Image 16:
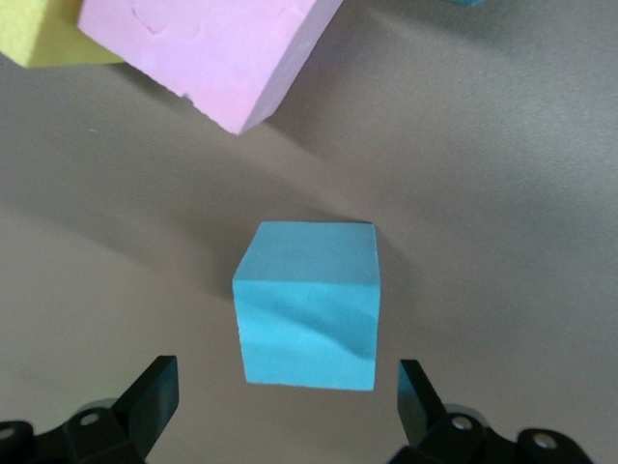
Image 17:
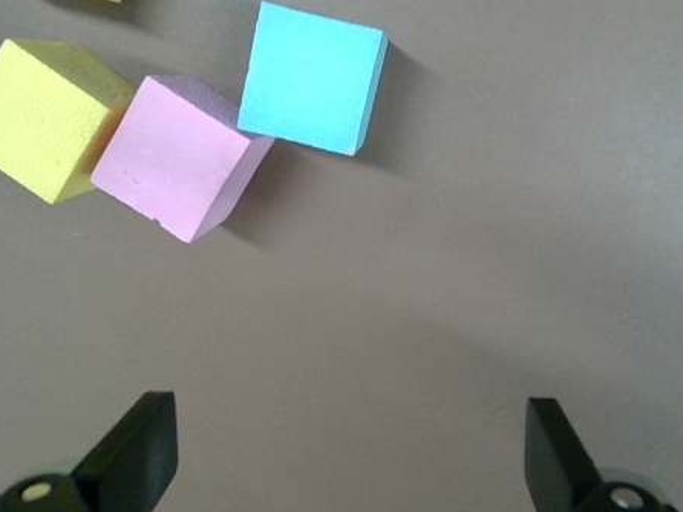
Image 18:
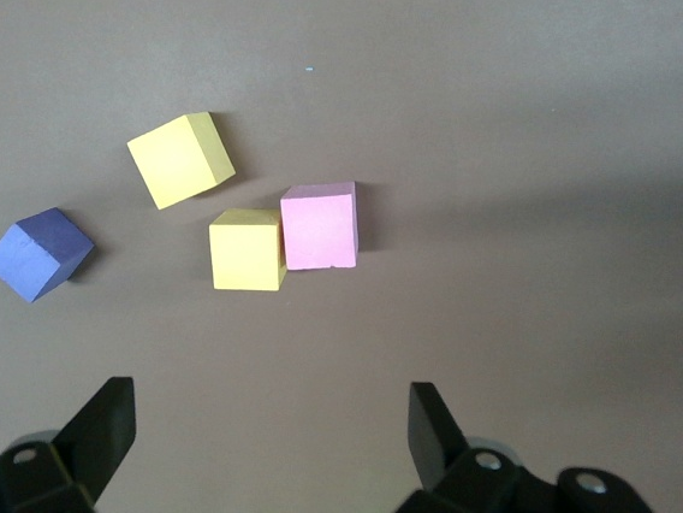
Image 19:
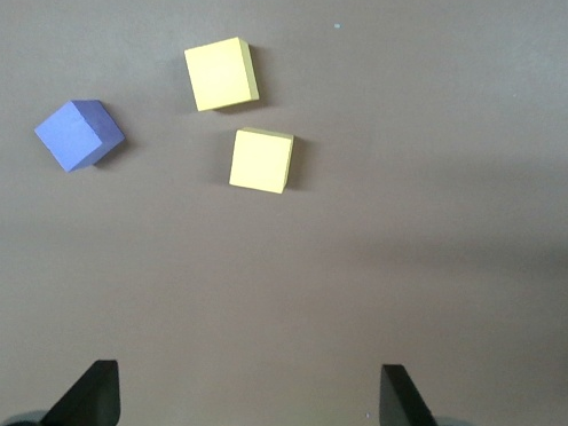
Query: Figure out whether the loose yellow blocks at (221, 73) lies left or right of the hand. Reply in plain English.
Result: To line up with the loose yellow blocks at (221, 73), the gripper must shift left.
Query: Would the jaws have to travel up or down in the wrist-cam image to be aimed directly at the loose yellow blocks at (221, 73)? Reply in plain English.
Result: Pointing the TCP at the loose yellow blocks at (221, 73) means moving it in the image up.
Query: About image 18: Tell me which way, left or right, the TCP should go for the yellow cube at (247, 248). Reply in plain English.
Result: Horizontally, the yellow cube at (247, 248) is offset from the gripper to the left.
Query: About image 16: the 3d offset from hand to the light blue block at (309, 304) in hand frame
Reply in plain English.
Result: In the end effector's own frame, reaching the light blue block at (309, 304) takes a move of 0.9 cm to the right, 3.4 cm up and 0.6 cm back.
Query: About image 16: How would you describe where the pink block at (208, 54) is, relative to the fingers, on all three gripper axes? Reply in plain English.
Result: Expressed in the hand's own frame, the displacement to the pink block at (208, 54) is 2.2 cm to the left, 12.3 cm up and 3.7 cm back.
